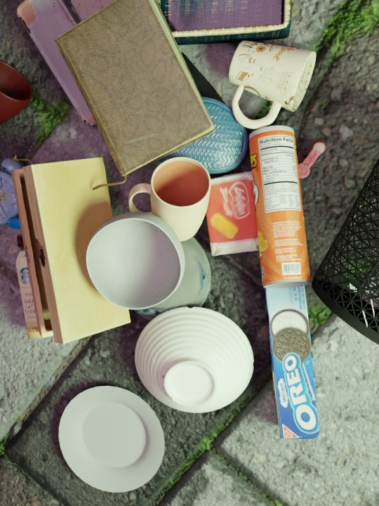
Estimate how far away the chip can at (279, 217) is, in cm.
86.9
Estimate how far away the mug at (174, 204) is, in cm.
90.3
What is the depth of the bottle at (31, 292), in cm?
100.1
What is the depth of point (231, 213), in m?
0.907
